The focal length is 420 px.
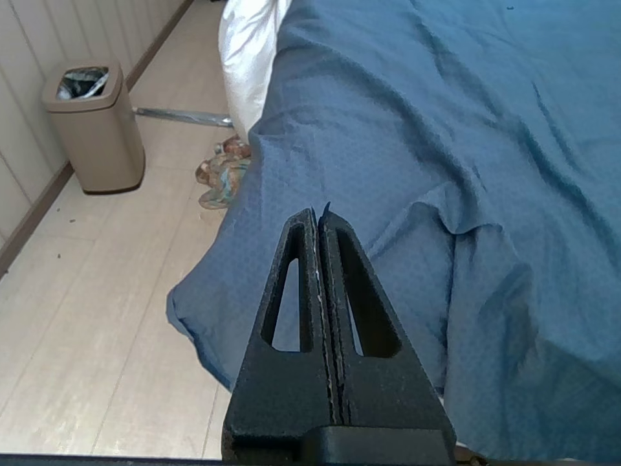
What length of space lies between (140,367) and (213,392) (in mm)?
175

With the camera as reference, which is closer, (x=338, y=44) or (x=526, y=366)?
(x=526, y=366)

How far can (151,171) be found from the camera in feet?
4.20

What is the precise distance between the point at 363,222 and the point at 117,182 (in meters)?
1.08

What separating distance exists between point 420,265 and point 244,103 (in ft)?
2.58

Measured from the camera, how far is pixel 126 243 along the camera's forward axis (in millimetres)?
1095

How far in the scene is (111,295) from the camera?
989 mm

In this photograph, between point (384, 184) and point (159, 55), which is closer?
point (384, 184)

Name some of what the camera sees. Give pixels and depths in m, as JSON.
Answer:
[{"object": "patterned cloth", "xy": [221, 174], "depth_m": 1.232}]

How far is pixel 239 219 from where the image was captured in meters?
0.32

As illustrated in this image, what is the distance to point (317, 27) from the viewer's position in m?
0.49

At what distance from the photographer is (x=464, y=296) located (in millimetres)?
306

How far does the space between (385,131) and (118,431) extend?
0.78 metres

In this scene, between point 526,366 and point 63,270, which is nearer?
point 526,366

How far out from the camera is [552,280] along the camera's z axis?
1.016 feet

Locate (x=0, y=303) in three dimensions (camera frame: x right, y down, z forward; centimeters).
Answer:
(-75.7, 17.1, 95.8)

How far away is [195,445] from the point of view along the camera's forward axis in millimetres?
788

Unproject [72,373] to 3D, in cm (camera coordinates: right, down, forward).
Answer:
(-51.5, 30.3, 86.2)
